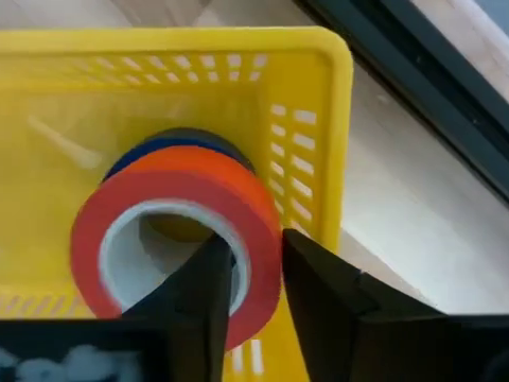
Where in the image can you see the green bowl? Not in frame
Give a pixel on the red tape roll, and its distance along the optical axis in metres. x=212, y=180, 0.088 m
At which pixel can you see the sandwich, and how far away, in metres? Not in frame
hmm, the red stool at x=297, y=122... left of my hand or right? No red stool visible
